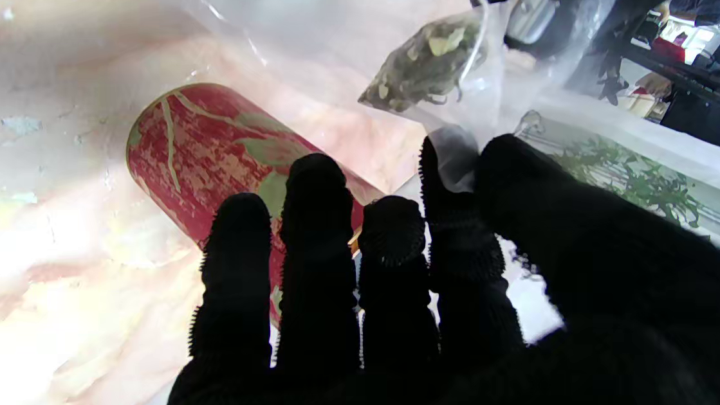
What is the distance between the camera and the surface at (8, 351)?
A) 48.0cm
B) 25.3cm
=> B) 25.3cm
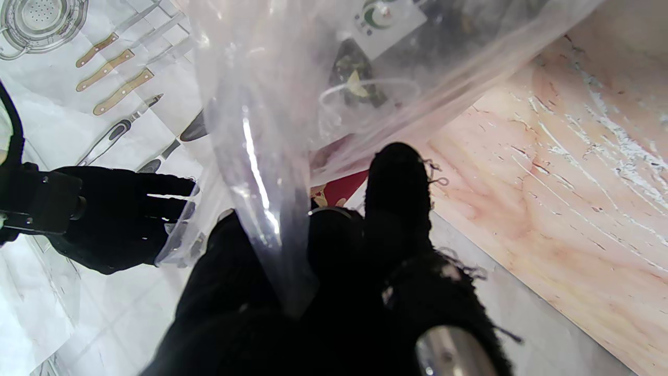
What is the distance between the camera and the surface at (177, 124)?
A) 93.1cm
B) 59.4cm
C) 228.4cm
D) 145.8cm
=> B) 59.4cm
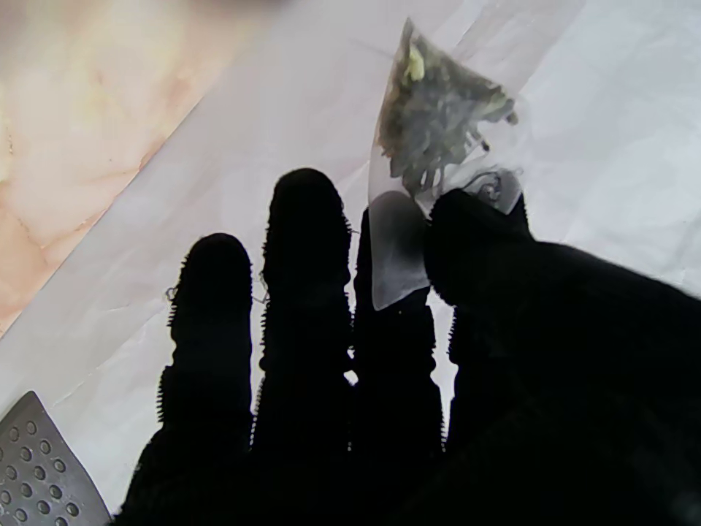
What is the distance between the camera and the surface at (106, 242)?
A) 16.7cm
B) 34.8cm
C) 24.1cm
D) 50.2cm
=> B) 34.8cm
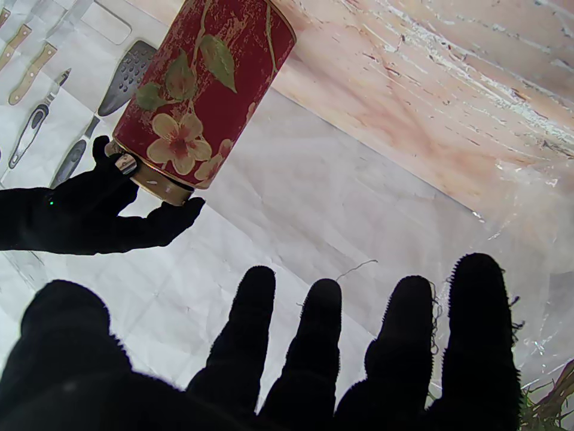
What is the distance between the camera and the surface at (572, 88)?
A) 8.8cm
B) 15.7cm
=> B) 15.7cm
